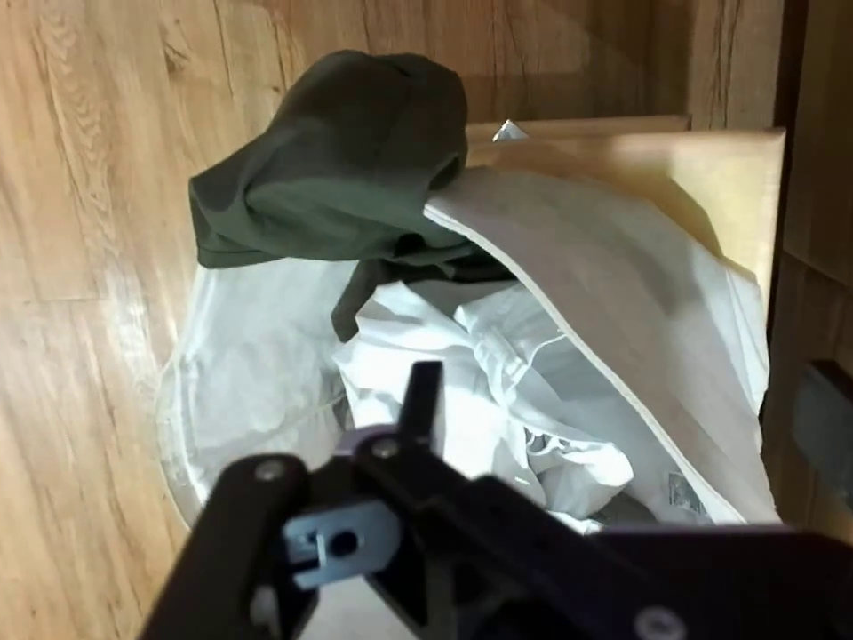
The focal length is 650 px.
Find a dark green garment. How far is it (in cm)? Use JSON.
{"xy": [314, 196], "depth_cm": 34.3}
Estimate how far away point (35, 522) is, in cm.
132.3
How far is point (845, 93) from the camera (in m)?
0.831
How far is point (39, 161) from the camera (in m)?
1.091
